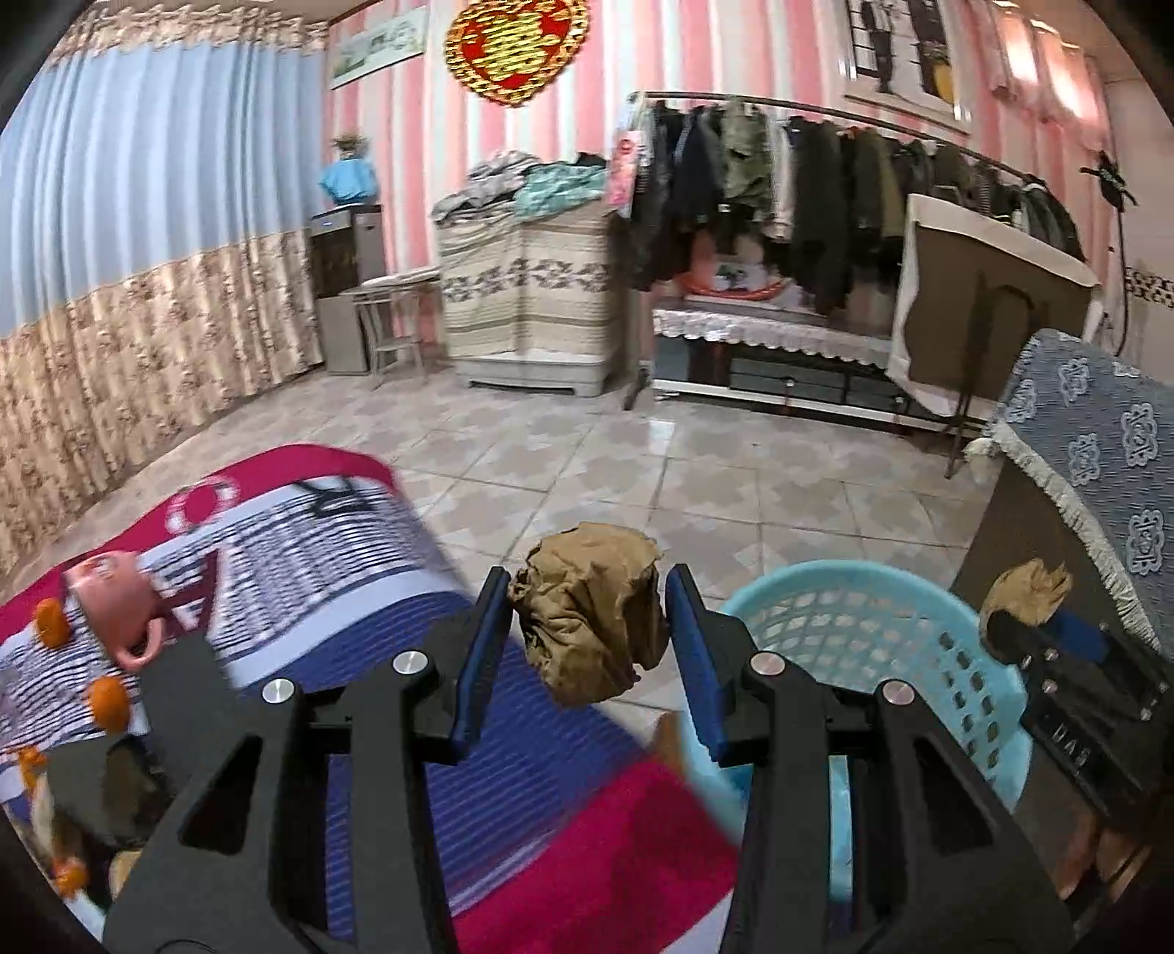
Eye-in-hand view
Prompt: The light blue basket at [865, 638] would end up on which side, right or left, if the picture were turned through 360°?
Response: right

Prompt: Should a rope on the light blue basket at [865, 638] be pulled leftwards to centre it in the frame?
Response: yes

